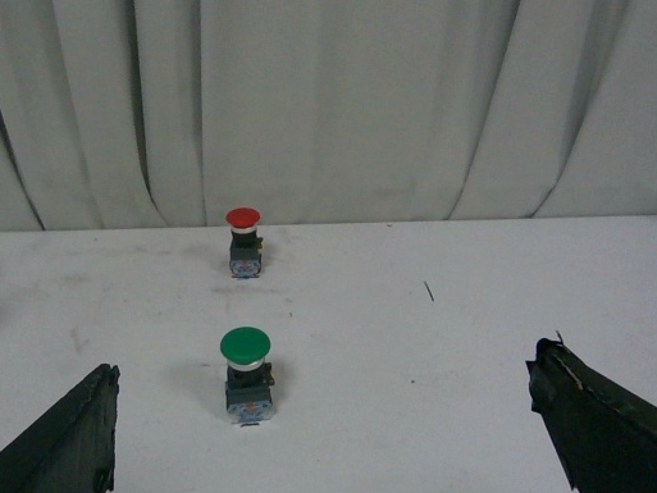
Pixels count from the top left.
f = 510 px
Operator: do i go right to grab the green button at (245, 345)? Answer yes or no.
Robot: No
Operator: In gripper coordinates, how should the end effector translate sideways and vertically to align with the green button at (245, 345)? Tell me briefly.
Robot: You'd move 2.3 centimetres to the left and 17.9 centimetres down.
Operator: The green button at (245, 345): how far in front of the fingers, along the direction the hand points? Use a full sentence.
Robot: To be level with the green button at (245, 345), the gripper must still advance 21.7 centimetres.
